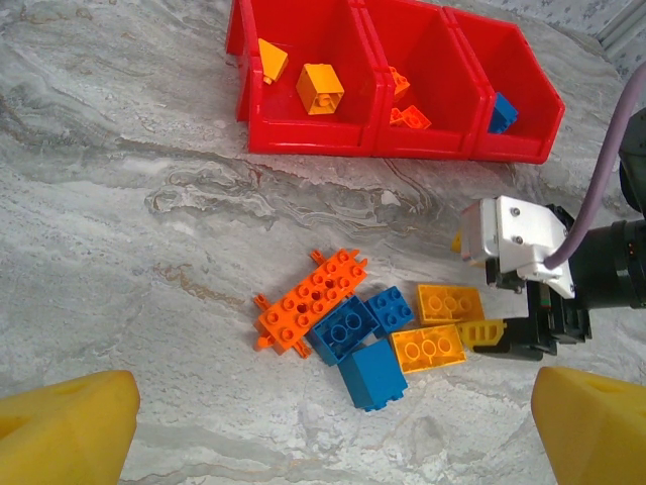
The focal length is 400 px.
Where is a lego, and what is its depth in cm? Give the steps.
Pixel: (422, 349)
Opposite edges: (424, 329), (432, 367)
Size in pixels = √((432 - 424)² + (367 - 329)²) = 39 px
Physical size ≈ 3.1 cm
Depth = focal length × physical size / size in pixels = 400 × 3.1 / 39 = 31.8 cm
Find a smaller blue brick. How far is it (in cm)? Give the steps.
Pixel: (348, 323)
Opposite edges: (318, 352), (367, 309)
Size in pixels = √((367 - 318)² + (352 - 309)²) = 65 px
Physical size ≈ 5.2 cm
Depth = focal length × physical size / size in pixels = 400 × 5.2 / 65 = 32.0 cm
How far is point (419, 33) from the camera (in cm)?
46.4
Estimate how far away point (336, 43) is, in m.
0.41
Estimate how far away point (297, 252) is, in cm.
33.9
